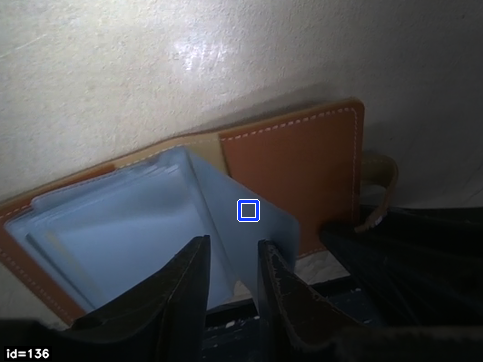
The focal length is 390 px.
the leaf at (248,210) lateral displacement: right 0.6 centimeters
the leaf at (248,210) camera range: 16.7 centimeters
